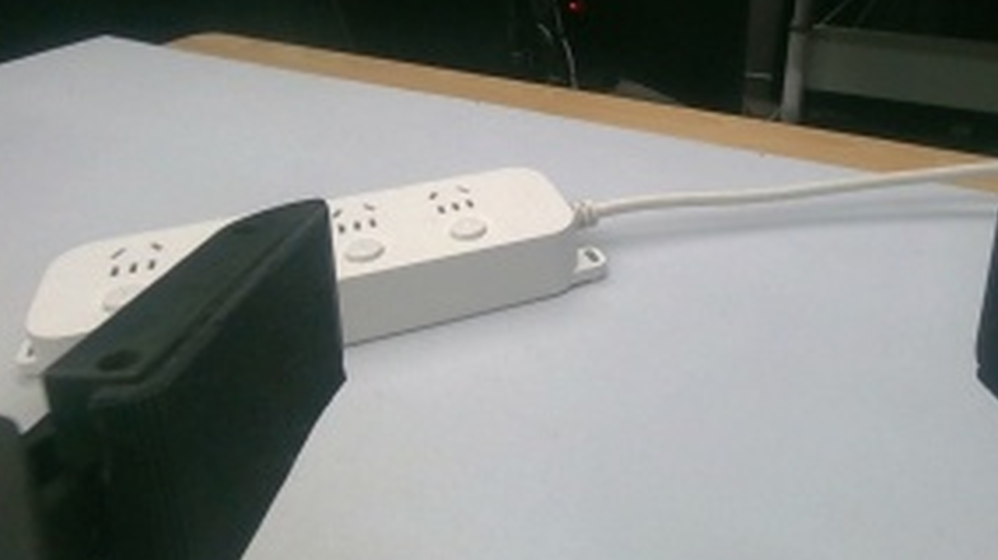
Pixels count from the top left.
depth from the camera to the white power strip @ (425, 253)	30.0 centimeters.
